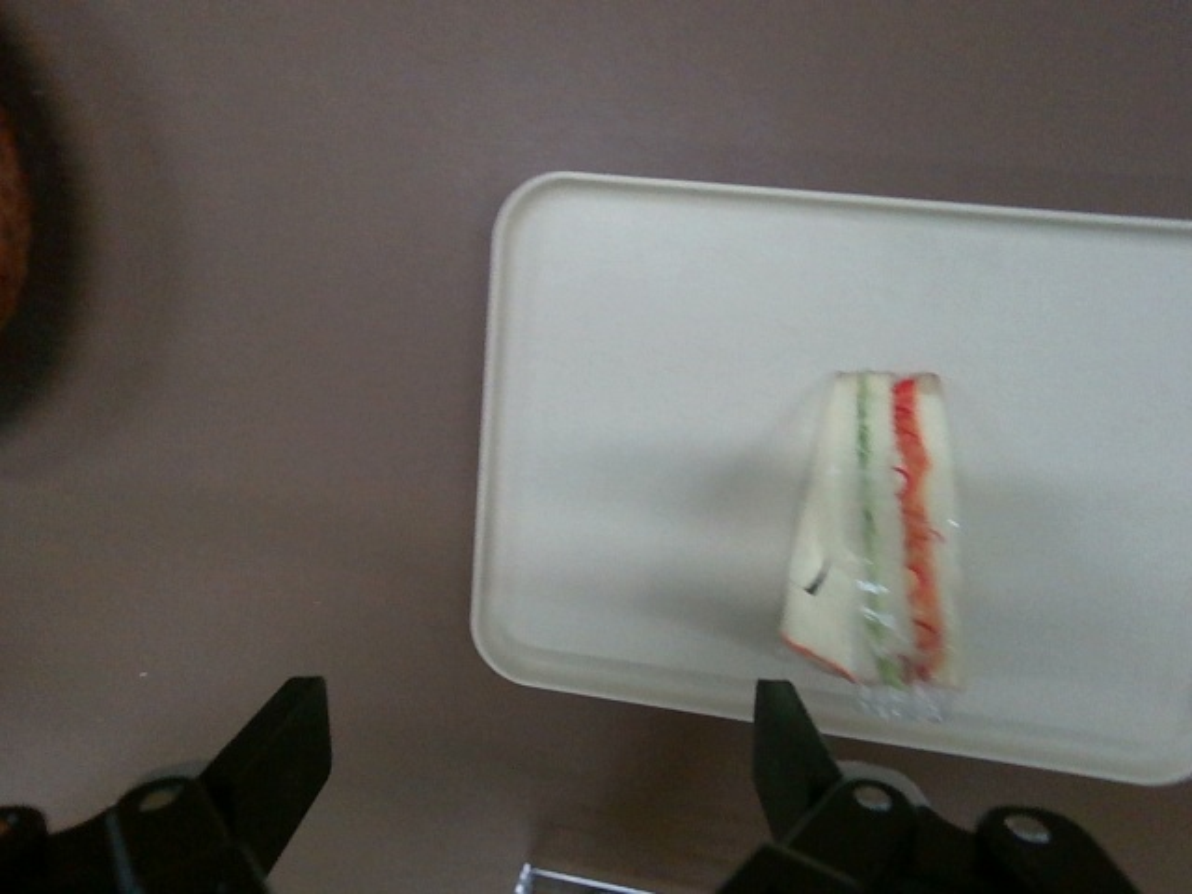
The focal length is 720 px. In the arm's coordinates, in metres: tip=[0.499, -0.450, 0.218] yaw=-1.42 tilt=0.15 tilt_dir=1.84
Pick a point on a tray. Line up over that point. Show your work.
Tray: at (634, 373)
Going straight down, the gripper lands at: (636, 482)
Offset right in the picture ≈ -0.002 m
Offset up in the picture ≈ 0.056 m
Picture right, in the arm's axes = (cos(yaw), sin(yaw)) = (cos(-1.42), sin(-1.42)) = (0.150, -0.989)
Picture up, in the arm's axes = (-sin(yaw), cos(yaw)) = (0.989, 0.150)
Move = offset right × picture right + offset up × picture up = -0.002 × (0.150, -0.989) + 0.056 × (0.989, 0.150) = (0.055, 0.010) m
Target = tip + move = (0.499, -0.450) + (0.055, 0.010) = (0.554, -0.440) m
Distance to move = √(0.055² + 0.010²) = 0.056 m
Already lined up (within 0.02 m)? 0.056 ≥ 0.02, so no
